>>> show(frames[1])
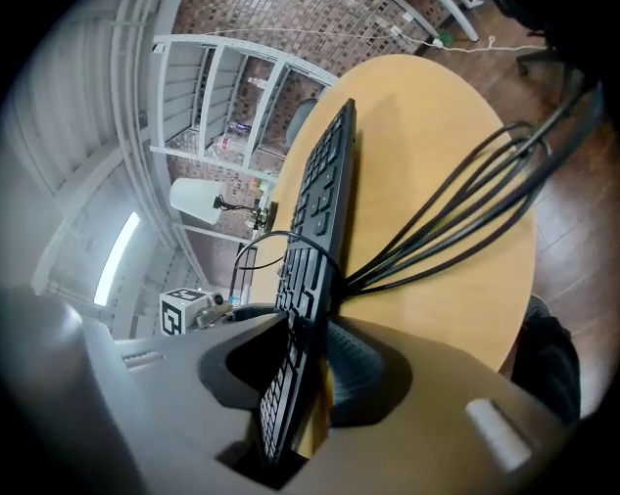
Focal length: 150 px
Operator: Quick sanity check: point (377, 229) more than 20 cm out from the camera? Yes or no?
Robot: no
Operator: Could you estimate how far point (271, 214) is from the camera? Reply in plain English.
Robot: The distance between the camera and point (271, 214) comes out to 52.3 cm.
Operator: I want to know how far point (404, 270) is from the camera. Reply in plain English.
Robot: In this image, the depth of point (404, 270) is roughly 7.5 cm.
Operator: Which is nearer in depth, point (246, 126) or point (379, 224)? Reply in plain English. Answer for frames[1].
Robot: Comparing point (246, 126) and point (379, 224), the smaller distance from the camera belongs to point (379, 224).
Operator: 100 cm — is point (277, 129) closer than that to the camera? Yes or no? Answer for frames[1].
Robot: no
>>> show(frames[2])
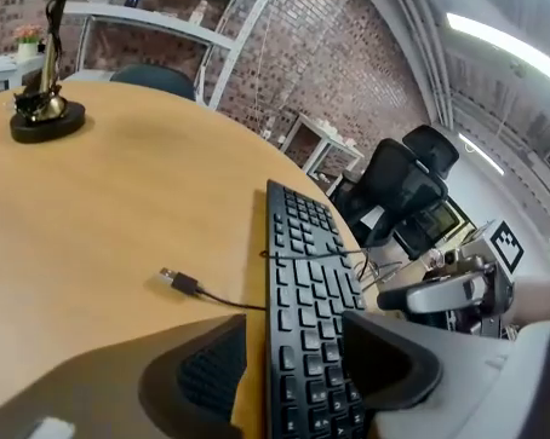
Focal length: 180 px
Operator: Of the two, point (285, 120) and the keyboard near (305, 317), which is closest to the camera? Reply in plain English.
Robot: Of point (285, 120) and the keyboard near (305, 317), the lower depth value goes to the keyboard near (305, 317).
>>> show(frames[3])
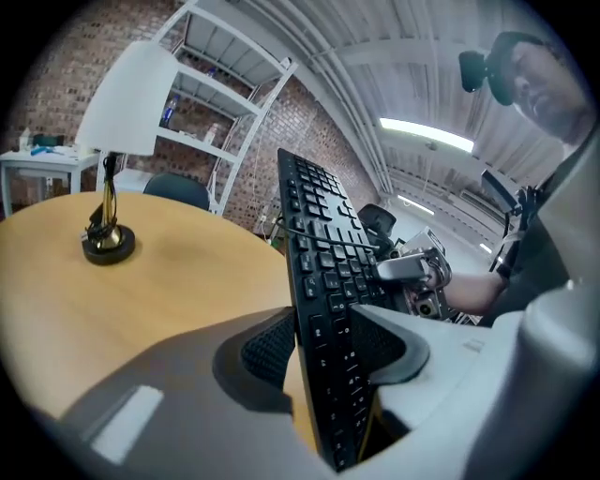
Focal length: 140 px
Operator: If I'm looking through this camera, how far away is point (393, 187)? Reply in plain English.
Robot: Point (393, 187) lies at roughly 466.6 cm from the camera.
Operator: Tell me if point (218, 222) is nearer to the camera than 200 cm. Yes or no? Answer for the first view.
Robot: no
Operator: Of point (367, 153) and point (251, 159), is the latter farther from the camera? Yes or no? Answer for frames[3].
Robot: no
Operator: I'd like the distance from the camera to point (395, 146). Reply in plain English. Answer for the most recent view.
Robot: The z-distance from the camera to point (395, 146) is 212.2 cm.
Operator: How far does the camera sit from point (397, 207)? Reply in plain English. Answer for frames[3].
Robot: Point (397, 207) lies at roughly 491.9 cm from the camera.
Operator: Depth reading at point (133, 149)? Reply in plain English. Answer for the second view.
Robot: From where the picture was taken, point (133, 149) is about 23.0 cm away.
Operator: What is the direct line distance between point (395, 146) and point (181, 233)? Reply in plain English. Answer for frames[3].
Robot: The real-world distance between point (395, 146) and point (181, 233) is approximately 322.1 cm.
